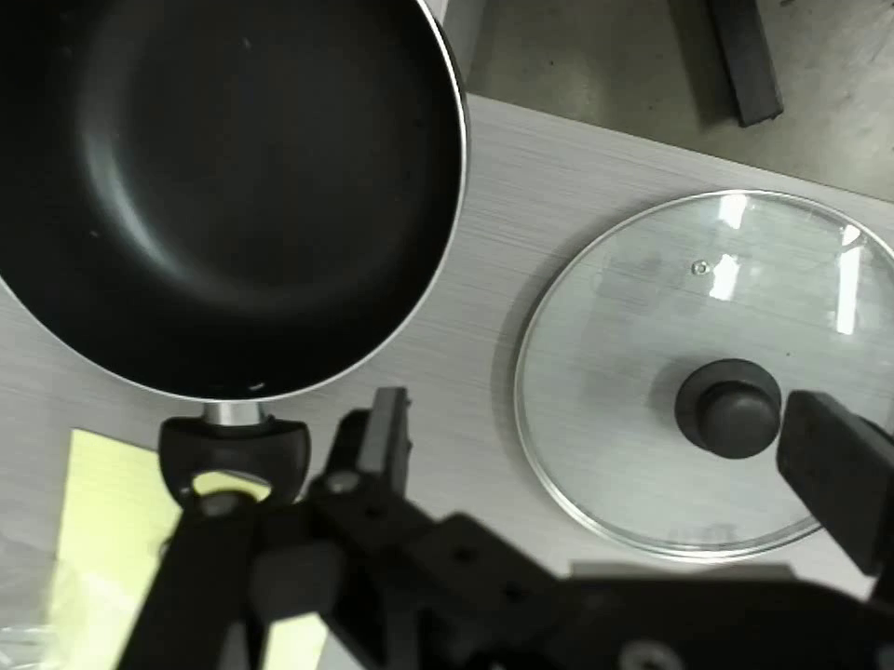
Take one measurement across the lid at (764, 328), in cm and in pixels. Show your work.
Actual size ~ 25.6 cm
Endpoints: (568, 511), (870, 230)
Size in pixels = sqrt((870 - 568)**2 + (511 - 230)**2) = 413 px
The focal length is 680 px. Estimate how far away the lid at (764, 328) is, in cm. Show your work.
Depth = focal length * actual size / size in pixels = 680 * 25.6 / 413 = 42.2 cm
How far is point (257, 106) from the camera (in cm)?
40.3
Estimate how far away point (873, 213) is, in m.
0.397
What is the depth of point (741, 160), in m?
1.289
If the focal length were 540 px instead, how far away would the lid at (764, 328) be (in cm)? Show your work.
Depth = focal length * actual size / size in pixels = 540 * 25.6 / 413 = 33.5 cm
